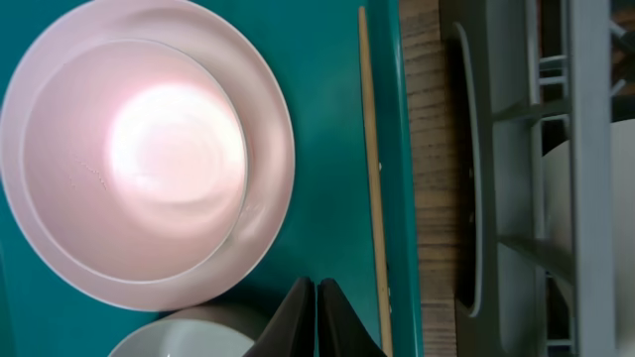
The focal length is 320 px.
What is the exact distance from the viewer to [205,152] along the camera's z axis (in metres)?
0.195

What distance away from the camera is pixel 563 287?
0.370ft

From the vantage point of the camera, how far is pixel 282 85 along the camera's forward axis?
0.195m

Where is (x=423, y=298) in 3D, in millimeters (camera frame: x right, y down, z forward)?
(67, 75, 197)

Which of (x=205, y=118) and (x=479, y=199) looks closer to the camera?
(x=479, y=199)

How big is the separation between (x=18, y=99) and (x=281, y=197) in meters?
0.171

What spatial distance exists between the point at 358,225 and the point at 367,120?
6.3 centimetres

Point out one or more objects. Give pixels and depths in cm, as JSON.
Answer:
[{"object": "cup", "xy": [193, 340], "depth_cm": 20.6}]

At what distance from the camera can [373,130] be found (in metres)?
0.187

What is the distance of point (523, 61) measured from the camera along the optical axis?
0.126 meters

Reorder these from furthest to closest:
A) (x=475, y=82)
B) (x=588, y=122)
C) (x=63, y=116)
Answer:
(x=63, y=116)
(x=475, y=82)
(x=588, y=122)

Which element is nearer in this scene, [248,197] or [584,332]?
[584,332]

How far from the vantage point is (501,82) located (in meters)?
0.133

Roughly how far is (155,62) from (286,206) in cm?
10.4

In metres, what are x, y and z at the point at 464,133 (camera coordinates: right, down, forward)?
(0.087, -0.026, 0.187)

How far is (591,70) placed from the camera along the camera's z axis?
87mm

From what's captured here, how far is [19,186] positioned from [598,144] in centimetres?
28.0

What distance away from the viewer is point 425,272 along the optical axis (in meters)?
0.196
